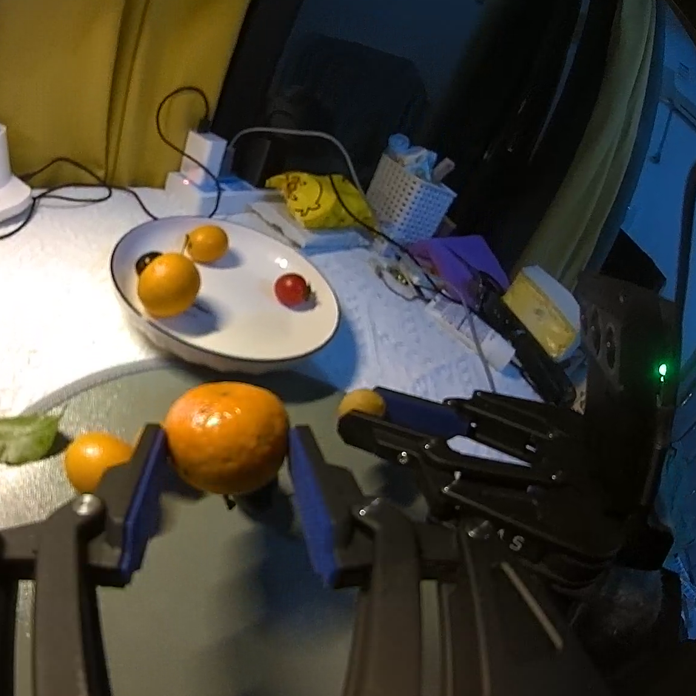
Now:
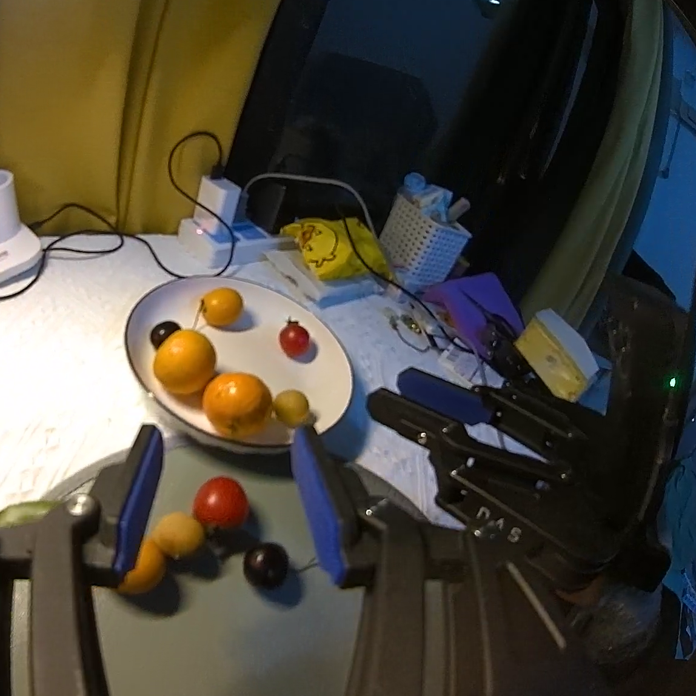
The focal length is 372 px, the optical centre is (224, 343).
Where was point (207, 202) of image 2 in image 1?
[194, 153]
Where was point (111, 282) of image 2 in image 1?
[98, 225]
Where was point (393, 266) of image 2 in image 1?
[379, 221]
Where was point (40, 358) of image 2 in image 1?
[27, 289]
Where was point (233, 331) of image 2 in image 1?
[217, 267]
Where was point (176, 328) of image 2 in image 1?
[161, 255]
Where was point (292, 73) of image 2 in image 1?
[277, 37]
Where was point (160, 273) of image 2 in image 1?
[147, 219]
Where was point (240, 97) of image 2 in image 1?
[226, 54]
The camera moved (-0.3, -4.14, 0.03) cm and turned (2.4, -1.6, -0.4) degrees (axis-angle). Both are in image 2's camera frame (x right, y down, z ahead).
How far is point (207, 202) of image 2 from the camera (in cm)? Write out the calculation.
Same point in image 1: (194, 153)
Lens distortion: too large to triangulate
Depth by eye ≈ 38.7 cm
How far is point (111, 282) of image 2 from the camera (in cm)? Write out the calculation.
Same point in image 1: (98, 225)
Lens distortion: too large to triangulate
Depth by eye ≈ 33.7 cm
